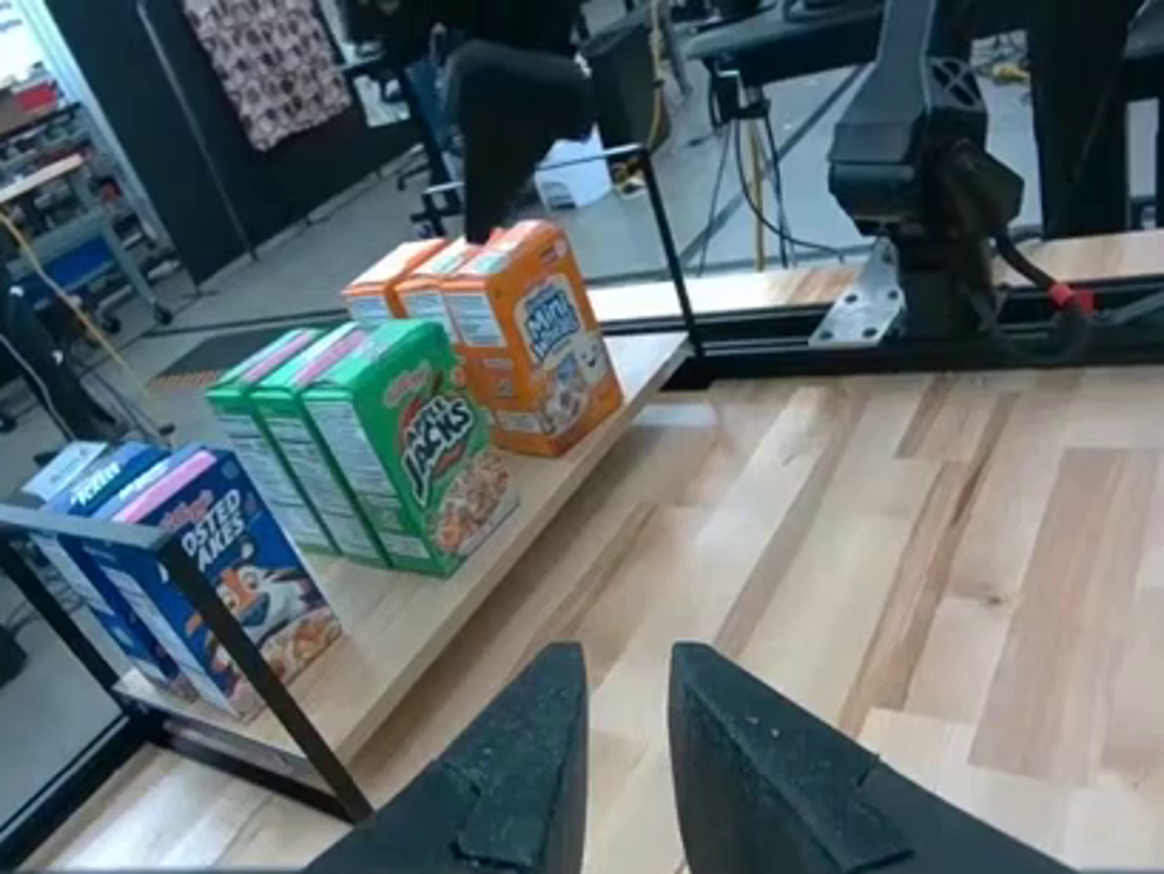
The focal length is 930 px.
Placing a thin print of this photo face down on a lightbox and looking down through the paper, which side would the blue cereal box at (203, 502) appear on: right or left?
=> right
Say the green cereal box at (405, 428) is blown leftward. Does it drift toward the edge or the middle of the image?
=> the edge
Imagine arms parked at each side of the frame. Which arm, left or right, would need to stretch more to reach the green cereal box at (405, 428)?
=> right
